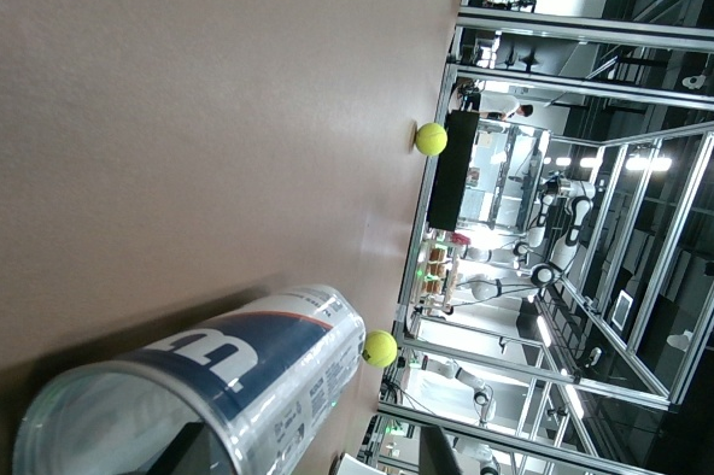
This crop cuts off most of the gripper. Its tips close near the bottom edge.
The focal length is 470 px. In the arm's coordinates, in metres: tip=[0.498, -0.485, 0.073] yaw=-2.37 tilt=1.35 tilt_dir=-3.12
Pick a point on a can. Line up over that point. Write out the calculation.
Can: at (261, 371)
Going straight down, the gripper lands at: (288, 452)
Offset right in the image ≈ 0.017 m, ignoring height (the point only appears left of the landing spot because of the viewpoint)
Offset up in the image ≈ 0.021 m
Image right, in the arm's axes = (cos(yaw), sin(yaw)) = (cos(-2.37), sin(-2.37)) = (-0.717, -0.697)
Image up, in the arm's axes = (-sin(yaw), cos(yaw)) = (0.697, -0.717)
Move = offset right · image right + offset up · image up = 0.017 · (-0.717, -0.697) + 0.021 · (0.697, -0.717) = (0.002, -0.027) m
Goal = tip + move = (0.498, -0.485) + (0.002, -0.027) = (0.500, -0.512) m
Length of the move = √(0.002² + (-0.027)²) = 0.027 m
Lined up before the move (within 0.02 m)? 0.027 ≥ 0.02, so no
